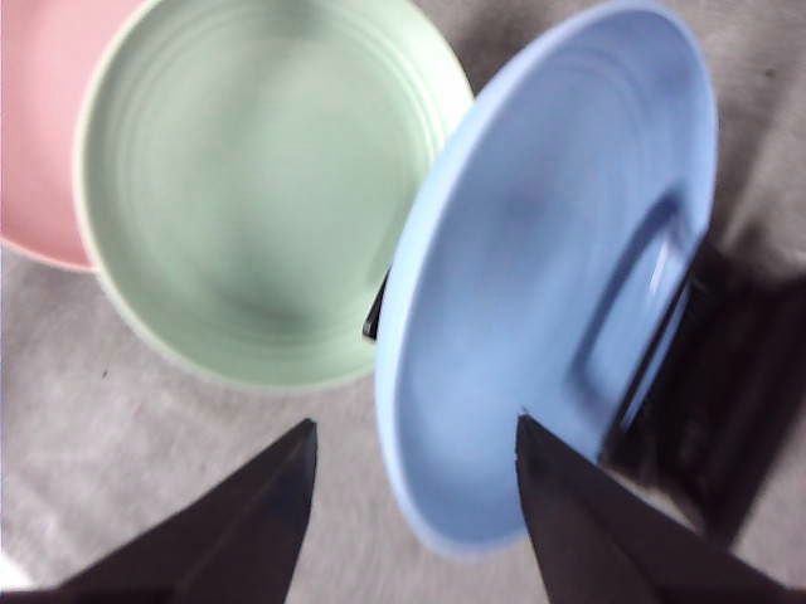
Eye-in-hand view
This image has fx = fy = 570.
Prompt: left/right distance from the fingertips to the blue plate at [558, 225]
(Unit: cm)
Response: Right by 5.4 centimetres.

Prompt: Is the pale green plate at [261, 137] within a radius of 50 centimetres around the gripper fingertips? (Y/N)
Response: Y.

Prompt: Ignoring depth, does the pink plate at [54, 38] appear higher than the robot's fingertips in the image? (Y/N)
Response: Y.

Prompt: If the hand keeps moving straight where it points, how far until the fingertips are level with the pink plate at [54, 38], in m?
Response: Approximately 0.255 metres.

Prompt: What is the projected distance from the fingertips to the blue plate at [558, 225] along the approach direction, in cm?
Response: Approximately 10.5 centimetres.

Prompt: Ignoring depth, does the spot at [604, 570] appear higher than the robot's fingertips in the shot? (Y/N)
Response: N.

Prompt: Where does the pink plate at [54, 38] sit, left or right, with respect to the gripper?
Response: Left.

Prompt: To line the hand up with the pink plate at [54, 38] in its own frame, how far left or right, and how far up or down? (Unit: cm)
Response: Left by 20.6 centimetres, up by 9.5 centimetres.

